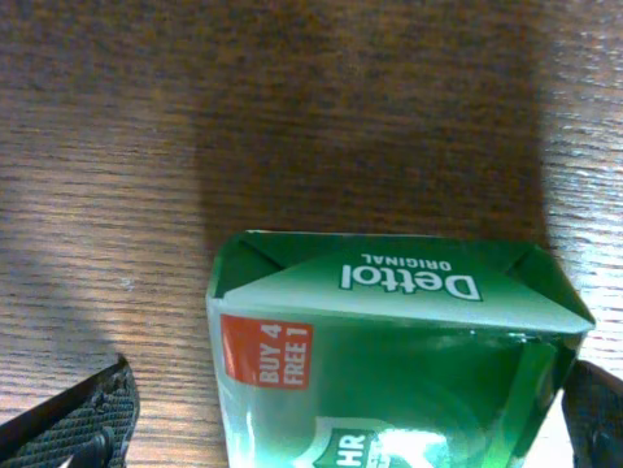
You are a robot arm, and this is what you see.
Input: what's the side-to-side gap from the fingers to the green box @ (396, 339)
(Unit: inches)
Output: right 0.3 in
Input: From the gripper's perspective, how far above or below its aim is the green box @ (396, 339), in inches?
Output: up 1.3 in
